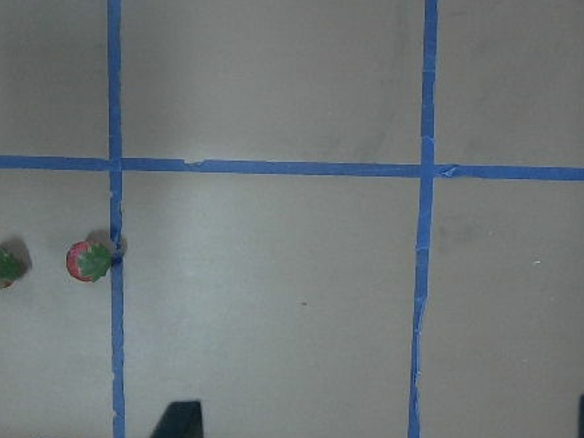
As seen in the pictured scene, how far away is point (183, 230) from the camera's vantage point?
19.50 inches

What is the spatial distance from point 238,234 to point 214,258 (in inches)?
1.07

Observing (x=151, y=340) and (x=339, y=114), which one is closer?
(x=339, y=114)

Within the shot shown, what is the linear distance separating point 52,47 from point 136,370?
0.867ft

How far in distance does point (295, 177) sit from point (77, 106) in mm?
178

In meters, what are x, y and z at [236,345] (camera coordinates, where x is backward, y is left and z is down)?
(-0.505, 0.044, 0.102)

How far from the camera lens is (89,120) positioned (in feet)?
1.608

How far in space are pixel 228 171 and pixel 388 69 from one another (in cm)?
14.6

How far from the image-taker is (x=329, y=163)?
0.474 metres

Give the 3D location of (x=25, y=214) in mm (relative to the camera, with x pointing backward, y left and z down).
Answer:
(-508, 211, -4)

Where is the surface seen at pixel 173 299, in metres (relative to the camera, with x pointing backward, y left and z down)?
(-0.505, 0.094, 0.064)

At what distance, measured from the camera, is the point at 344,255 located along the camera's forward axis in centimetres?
48.4

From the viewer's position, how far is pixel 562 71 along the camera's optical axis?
44.4cm

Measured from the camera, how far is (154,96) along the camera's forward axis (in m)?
0.481

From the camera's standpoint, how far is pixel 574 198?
0.457 m

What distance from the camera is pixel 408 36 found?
453mm

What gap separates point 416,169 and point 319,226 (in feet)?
0.287

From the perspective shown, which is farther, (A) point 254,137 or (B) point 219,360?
(B) point 219,360

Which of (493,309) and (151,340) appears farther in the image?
(151,340)

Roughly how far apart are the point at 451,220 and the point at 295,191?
0.124 m

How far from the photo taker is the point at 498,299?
47.6 cm
